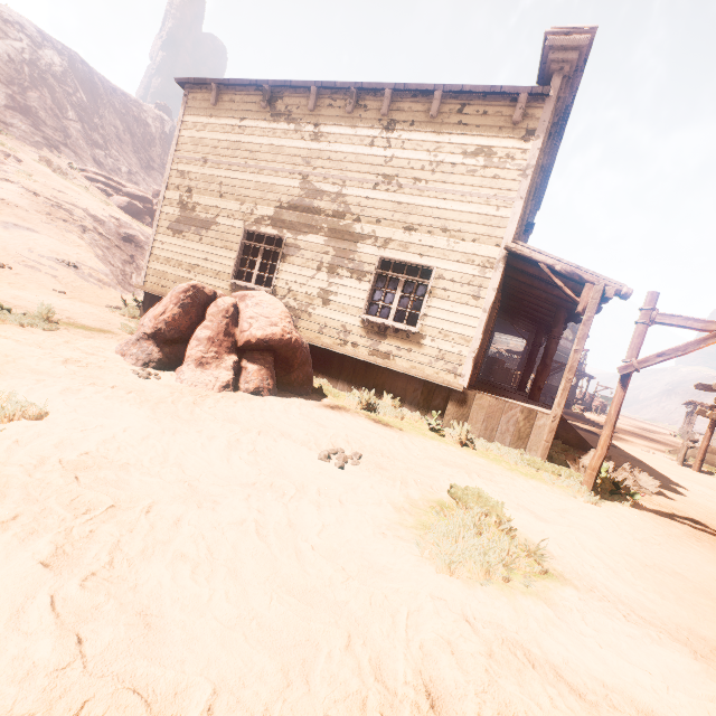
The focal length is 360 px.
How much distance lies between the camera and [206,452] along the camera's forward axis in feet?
11.6

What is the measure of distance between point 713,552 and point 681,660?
3596 mm

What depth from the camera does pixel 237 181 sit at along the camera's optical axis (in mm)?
9891

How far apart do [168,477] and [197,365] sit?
11.1 ft

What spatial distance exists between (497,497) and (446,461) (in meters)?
1.08

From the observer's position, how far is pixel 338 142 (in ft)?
29.1

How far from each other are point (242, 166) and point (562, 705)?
452 inches

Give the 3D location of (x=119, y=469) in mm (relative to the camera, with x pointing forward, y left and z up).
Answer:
(2818, 1880, -876)

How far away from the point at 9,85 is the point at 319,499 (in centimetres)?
4881

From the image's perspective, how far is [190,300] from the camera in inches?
248

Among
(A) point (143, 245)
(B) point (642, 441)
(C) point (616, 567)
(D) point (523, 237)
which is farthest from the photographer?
(A) point (143, 245)

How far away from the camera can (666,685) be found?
2127 mm

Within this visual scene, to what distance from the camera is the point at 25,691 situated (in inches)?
49.9

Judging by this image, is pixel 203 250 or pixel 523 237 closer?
pixel 203 250

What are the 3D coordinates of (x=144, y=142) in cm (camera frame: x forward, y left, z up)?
(5416, 3224, 3258)

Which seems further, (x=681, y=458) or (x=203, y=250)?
(x=681, y=458)

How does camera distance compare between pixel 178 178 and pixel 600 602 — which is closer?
pixel 600 602

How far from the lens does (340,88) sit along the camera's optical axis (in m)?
8.80

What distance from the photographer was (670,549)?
4.45m

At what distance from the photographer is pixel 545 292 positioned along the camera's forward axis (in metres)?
9.08

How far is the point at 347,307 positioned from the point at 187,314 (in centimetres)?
368

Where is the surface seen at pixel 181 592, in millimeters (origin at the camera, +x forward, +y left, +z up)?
(1852, 911, -1212)

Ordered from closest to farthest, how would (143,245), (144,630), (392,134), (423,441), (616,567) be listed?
(144,630) < (616,567) < (423,441) < (392,134) < (143,245)
